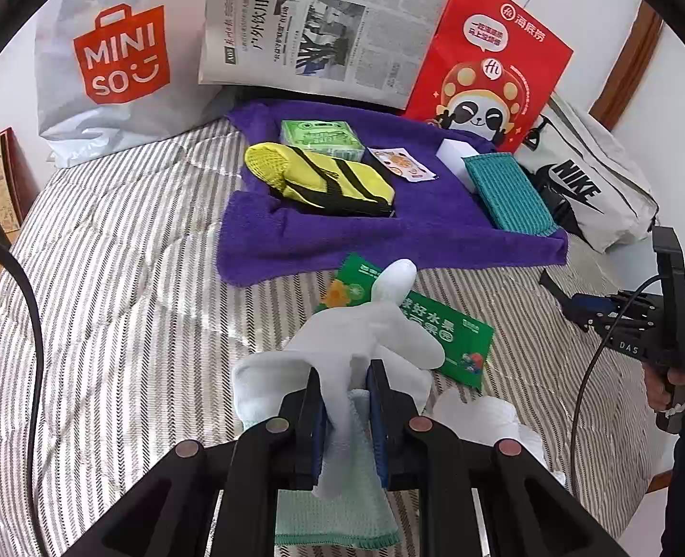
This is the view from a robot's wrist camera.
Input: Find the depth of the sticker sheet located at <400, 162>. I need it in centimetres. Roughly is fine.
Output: 30
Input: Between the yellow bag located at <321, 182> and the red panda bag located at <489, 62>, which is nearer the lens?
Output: yellow bag
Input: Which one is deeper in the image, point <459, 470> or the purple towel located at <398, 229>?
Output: purple towel located at <398, 229>
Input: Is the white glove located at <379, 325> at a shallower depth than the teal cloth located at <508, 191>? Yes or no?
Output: Yes
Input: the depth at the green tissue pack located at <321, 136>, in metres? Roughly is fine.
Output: 0.25
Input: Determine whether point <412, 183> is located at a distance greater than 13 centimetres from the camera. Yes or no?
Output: Yes
